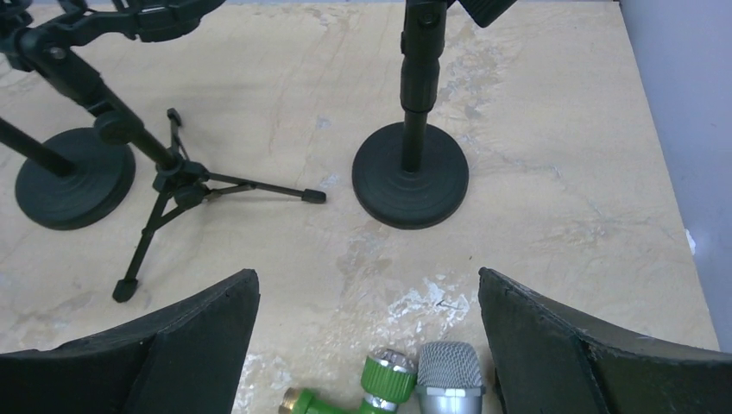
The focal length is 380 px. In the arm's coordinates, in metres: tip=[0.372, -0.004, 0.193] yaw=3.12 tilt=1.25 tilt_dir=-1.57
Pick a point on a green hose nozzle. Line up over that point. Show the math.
Green hose nozzle: pixel (389, 370)
Spot straight below the gripper: (382, 335)
Error right in the image ≈ 0.006 m
Error up in the image ≈ -0.029 m
Image right, in the arm's axes = (cos(yaw), sin(yaw)) = (cos(3.12), sin(3.12)) = (-1.000, 0.022)
Image up, in the arm's axes = (-sin(yaw), cos(yaw)) = (-0.022, -1.000)
Move = error right × image right + error up × image up = 0.006 × (-1.000, 0.022) + (-0.029) × (-0.022, -1.000) = (-0.005, 0.029) m
New position = tip + move = (0.372, -0.004) + (-0.005, 0.029) = (0.367, 0.025) m
Length of the move = √((-0.005)² + 0.029²) = 0.029 m
Already lined up (within 0.02 m)? 0.029 ≥ 0.02, so no
